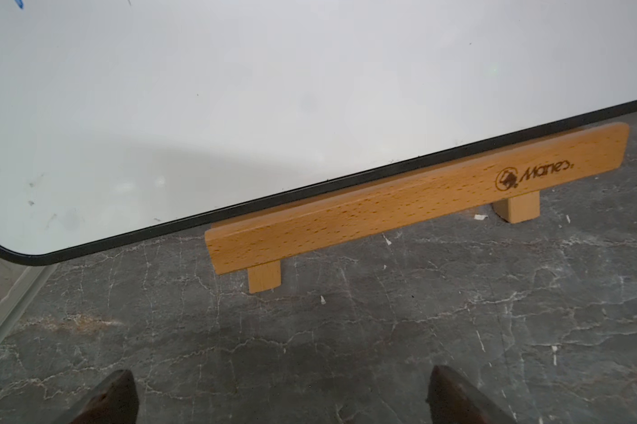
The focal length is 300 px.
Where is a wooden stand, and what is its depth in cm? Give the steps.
Position in the image: (502, 177)
Edge pixels: (213, 263), (623, 154)
Size in the image = √((623 − 213)² + (263 − 154)²) = 424 px
Real size ≈ 19.0 cm
Depth = focal length × real size / size in the image = 300 × 19.0 / 424 = 13.4 cm
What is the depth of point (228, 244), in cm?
12.9
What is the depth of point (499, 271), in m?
0.165
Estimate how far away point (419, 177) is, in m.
0.133
